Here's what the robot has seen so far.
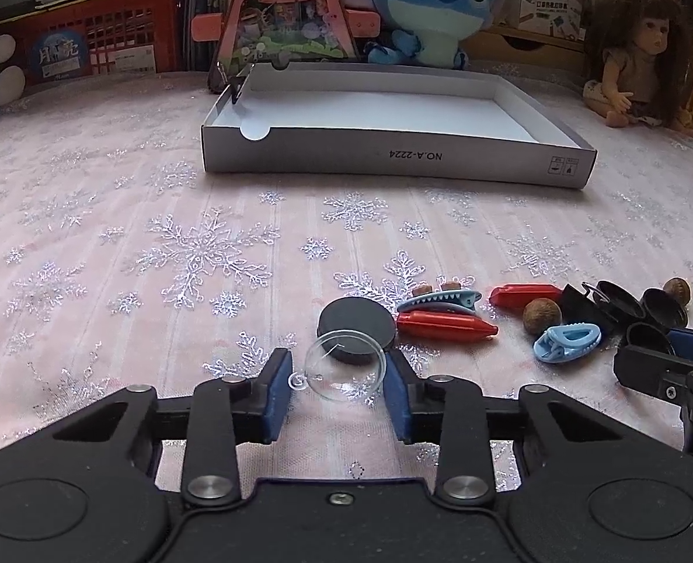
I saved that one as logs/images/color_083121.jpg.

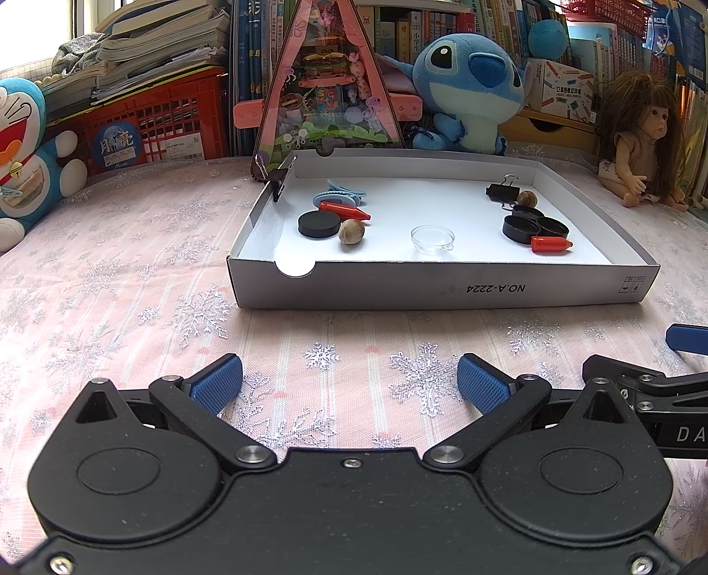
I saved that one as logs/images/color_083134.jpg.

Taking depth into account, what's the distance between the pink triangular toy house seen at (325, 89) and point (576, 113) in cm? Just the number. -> 43.7
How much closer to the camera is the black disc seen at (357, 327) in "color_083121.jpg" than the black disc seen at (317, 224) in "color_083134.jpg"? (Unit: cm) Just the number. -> 6.3
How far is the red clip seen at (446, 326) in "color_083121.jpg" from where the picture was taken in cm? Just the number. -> 18.4
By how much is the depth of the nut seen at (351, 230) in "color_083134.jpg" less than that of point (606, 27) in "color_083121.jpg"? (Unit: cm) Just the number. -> 23.2
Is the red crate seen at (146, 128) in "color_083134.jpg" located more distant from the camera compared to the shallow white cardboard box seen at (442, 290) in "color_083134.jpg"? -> yes
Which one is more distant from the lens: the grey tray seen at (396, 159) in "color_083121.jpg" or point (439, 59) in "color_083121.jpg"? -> point (439, 59) in "color_083121.jpg"
